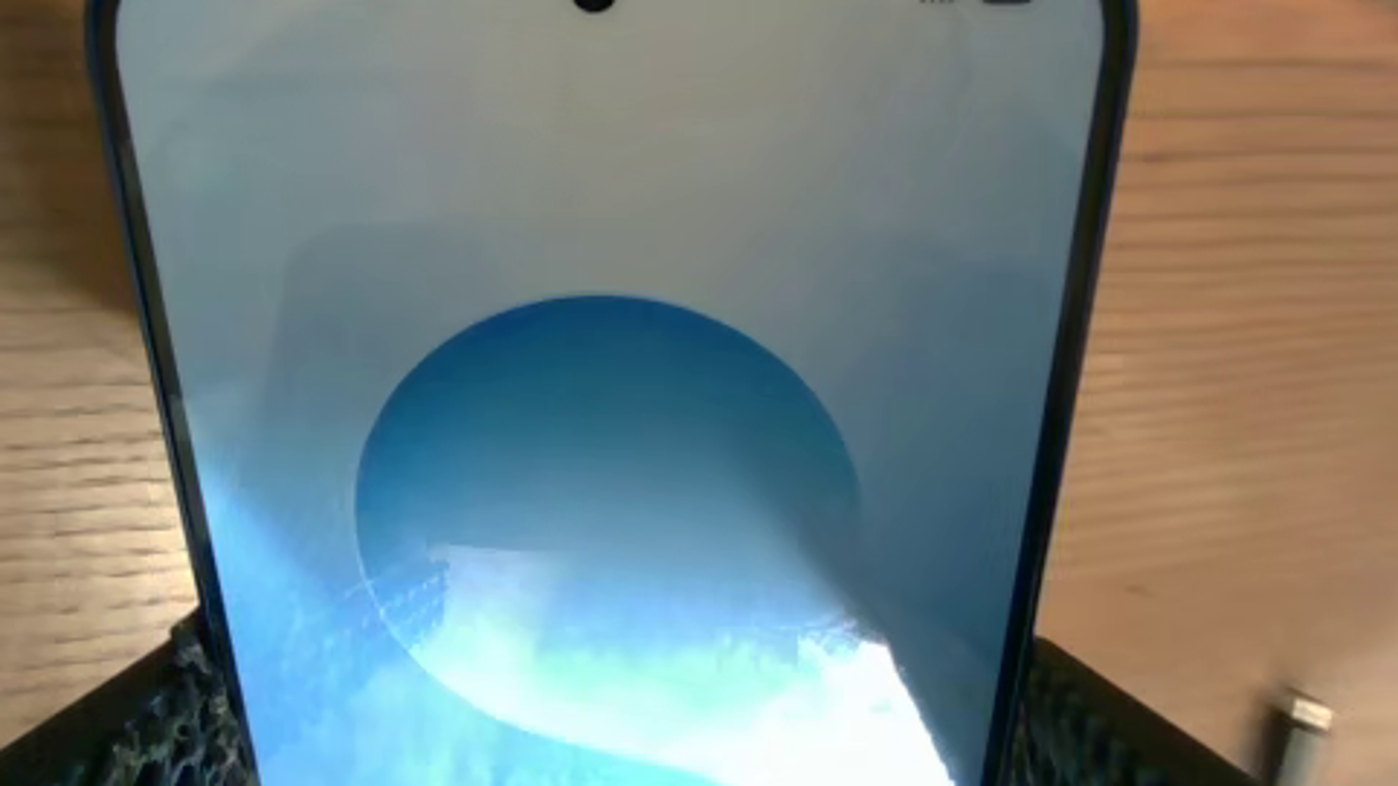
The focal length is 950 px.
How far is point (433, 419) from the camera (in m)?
0.081
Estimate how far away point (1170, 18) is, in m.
0.141
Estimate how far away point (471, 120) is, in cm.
7.2
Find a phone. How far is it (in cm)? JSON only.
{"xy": [616, 184], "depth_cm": 7.4}
